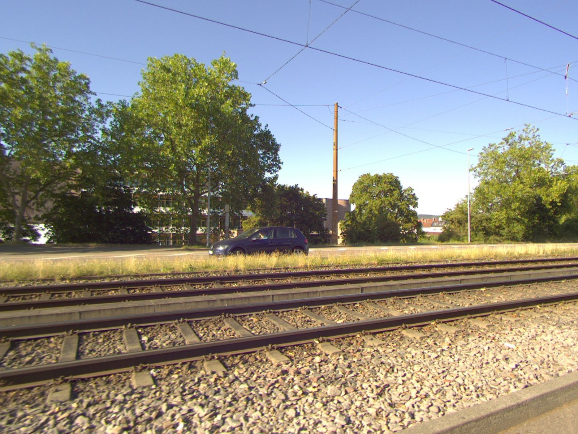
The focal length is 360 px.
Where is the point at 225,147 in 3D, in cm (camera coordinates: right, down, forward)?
(-468, -485, 2595)

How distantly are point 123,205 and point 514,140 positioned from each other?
46170mm

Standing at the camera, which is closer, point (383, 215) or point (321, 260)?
point (321, 260)

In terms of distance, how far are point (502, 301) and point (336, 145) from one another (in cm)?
2530

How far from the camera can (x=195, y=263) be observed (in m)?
10.0

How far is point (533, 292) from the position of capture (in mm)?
7632

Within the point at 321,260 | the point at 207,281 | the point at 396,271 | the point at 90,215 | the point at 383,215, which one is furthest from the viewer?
the point at 383,215

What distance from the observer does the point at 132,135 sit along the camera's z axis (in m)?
23.7

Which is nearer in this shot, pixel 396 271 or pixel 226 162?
pixel 396 271

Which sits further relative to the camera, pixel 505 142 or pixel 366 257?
pixel 505 142

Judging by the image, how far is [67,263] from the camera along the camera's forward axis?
27.2 ft

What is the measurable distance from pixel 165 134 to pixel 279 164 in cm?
947

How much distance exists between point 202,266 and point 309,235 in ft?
21.0

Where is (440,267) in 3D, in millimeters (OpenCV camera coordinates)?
(4822, 1548, 11478)

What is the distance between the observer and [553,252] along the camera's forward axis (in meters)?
17.6

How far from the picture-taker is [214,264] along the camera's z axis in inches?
394

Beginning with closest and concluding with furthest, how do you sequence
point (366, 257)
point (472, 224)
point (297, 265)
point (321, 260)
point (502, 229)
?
point (297, 265)
point (321, 260)
point (366, 257)
point (472, 224)
point (502, 229)

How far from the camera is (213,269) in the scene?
31.7 feet

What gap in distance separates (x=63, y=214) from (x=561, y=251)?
29661 mm

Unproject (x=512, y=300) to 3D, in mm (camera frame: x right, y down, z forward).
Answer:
(3836, 1378, 6200)

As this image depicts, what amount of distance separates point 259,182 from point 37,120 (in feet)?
51.1

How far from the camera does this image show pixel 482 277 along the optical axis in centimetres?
919

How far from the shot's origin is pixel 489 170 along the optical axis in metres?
46.4
